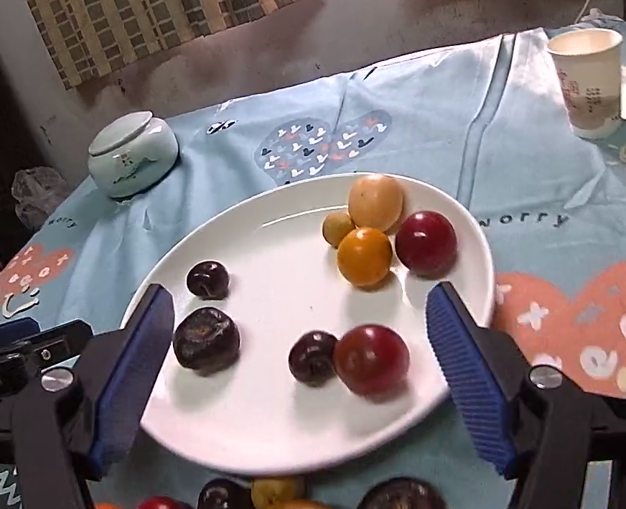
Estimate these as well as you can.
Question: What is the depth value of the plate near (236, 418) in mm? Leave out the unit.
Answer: 251

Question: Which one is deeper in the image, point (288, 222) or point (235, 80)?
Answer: point (235, 80)

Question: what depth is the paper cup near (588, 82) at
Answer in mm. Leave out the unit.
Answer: 289

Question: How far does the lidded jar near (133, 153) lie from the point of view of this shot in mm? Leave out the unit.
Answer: 545

